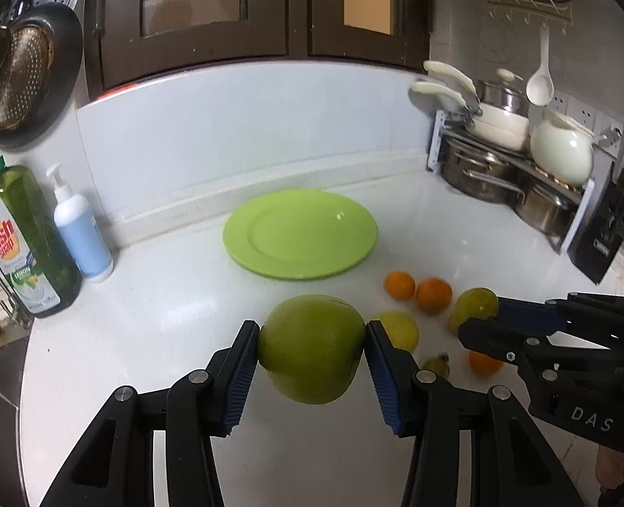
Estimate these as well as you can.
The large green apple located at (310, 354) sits 9.2cm from the camera.
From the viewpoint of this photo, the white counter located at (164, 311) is 27.6cm away.
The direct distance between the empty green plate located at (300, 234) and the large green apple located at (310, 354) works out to 30.7cm.
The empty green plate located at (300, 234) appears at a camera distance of 39.1cm.
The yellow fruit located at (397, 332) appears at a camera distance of 21.0cm.
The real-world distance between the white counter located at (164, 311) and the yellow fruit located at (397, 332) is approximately 25.8cm.
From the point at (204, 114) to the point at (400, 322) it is 39.0cm.
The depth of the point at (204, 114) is 34.6cm.
